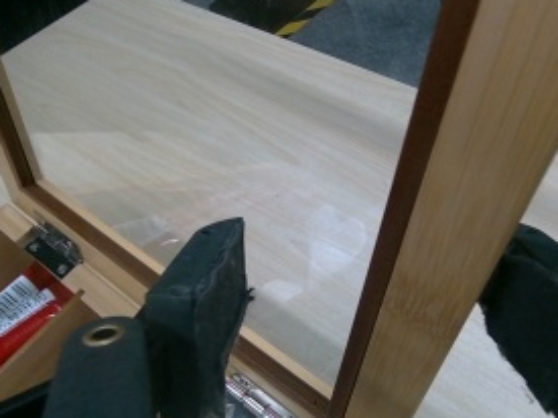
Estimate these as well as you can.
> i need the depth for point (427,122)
2.4 in
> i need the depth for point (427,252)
3.3 in
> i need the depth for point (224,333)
3.2 in
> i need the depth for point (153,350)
2.8 in
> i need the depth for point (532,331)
2.9 in
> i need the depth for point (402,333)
4.0 in
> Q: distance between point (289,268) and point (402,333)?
7.2 in
